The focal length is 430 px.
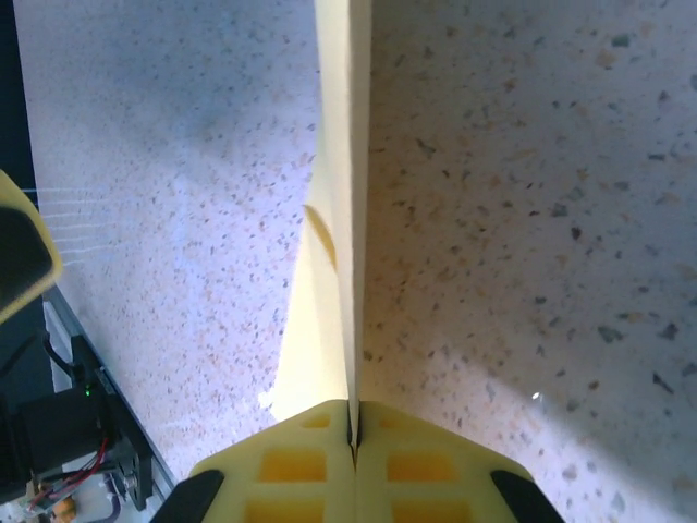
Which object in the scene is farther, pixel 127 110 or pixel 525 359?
pixel 127 110

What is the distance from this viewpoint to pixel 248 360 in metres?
0.19

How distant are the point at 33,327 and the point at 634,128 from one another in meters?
0.76

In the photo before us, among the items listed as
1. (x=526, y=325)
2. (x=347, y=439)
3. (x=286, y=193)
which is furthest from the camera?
(x=286, y=193)

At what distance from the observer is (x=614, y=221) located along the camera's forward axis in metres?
0.08

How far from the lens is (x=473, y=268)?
104 mm

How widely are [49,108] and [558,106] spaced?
1.572ft

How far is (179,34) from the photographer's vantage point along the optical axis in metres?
0.20

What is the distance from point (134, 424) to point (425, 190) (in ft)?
1.15

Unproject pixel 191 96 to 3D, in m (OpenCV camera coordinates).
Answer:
(-0.073, -0.078, 0.196)

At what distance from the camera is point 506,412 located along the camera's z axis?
0.340ft

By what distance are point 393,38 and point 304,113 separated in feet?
0.14

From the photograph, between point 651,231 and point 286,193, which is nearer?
point 651,231

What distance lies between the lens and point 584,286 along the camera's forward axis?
0.09 metres

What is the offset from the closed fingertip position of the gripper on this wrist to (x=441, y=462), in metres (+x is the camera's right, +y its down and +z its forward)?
(0.013, -0.003, -0.024)

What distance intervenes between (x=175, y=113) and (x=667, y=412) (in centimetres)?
22.1

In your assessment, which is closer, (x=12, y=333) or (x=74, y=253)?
(x=74, y=253)

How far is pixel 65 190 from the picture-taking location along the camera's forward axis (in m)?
0.41

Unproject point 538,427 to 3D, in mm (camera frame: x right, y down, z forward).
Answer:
(44, 38, 98)

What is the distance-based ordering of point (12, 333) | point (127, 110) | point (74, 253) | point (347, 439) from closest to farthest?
point (347, 439), point (127, 110), point (74, 253), point (12, 333)

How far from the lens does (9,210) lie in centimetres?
8.8

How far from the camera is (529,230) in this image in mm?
93

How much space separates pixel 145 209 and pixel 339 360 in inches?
7.07

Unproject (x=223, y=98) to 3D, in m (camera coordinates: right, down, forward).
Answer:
(-0.052, -0.069, 0.175)

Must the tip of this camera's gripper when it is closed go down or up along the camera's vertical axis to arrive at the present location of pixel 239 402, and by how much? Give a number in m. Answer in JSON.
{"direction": "down", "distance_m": 0.032}

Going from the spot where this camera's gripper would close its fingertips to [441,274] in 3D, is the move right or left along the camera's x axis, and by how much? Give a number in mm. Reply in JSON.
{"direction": "right", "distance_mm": 22}

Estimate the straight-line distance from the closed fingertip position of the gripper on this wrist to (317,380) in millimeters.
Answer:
66
